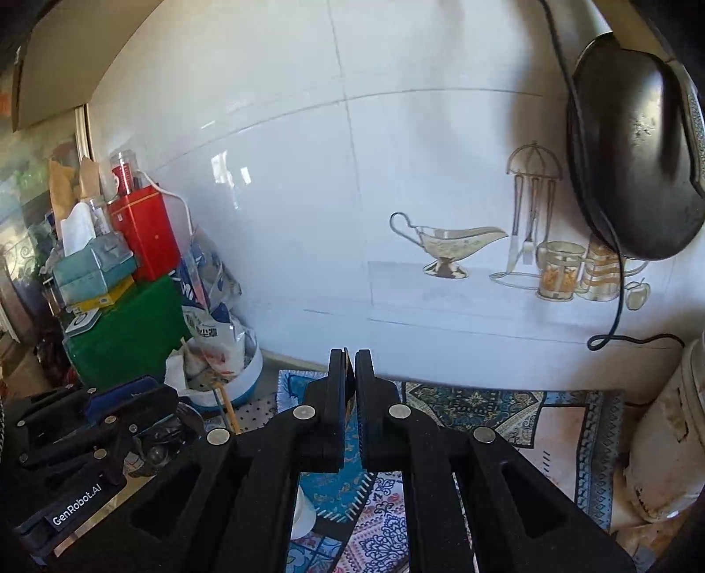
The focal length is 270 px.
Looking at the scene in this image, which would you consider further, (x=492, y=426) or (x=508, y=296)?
(x=492, y=426)

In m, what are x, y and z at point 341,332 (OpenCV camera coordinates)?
(-0.006, 0.066, 0.433)

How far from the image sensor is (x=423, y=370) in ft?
1.327

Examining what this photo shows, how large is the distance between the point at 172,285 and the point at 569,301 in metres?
0.677

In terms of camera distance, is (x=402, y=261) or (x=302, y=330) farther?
(x=302, y=330)

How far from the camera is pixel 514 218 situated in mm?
240

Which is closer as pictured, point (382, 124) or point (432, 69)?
point (432, 69)

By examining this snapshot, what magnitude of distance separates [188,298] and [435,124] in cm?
38.5

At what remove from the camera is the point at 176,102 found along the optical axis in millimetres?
314

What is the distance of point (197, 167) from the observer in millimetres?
371

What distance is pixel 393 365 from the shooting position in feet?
1.396

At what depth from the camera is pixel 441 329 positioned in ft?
1.158

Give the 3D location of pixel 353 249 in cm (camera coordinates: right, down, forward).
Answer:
(1.1, -5.3, 34.4)

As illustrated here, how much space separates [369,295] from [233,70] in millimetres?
378

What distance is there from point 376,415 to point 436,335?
308 millimetres

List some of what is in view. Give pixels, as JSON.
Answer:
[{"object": "gold spoon", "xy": [350, 378]}, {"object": "white jar", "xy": [665, 440]}]

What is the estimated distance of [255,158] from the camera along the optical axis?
12.82 inches

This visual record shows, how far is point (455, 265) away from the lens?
0.299 metres
